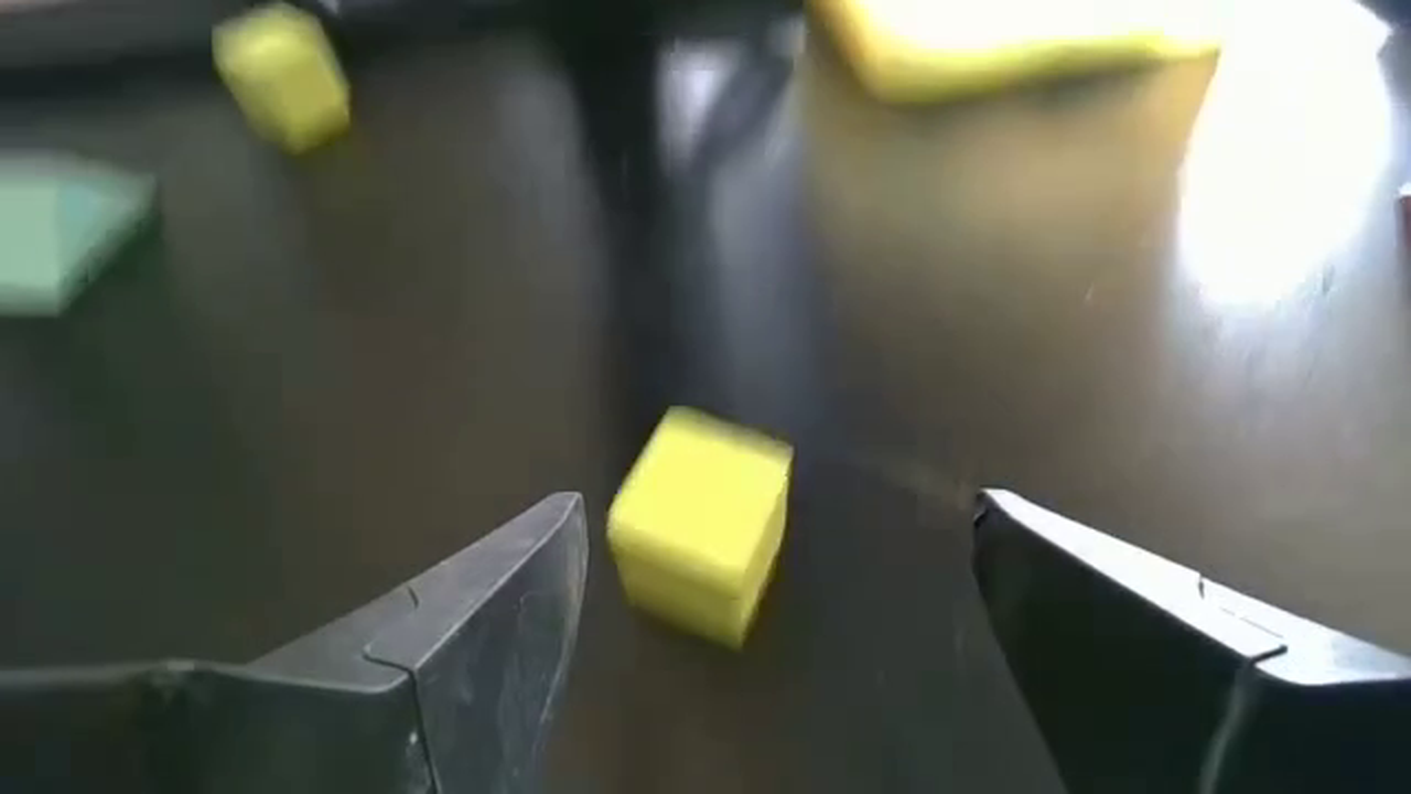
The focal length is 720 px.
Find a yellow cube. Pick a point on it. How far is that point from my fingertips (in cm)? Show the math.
Where the fingertips would meet: pixel (787, 522), depth ≈ 10.9 cm
Yellow cube: pixel (276, 62), depth ≈ 26.3 cm
Ahead = object depth − fingertip depth = 26.3 − 10.9 = 15.4 cm
Right of the fingertips ≈ -17.4 cm
Down from the fingertips ≈ -14.4 cm
Straight-line distance = √(ahead² + right² + down²) = √(15.4² + (-17.4)² + (-14.4)²) = 27.3 cm
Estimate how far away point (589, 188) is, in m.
0.26
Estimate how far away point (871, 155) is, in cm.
26.5
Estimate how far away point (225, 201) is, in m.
0.26
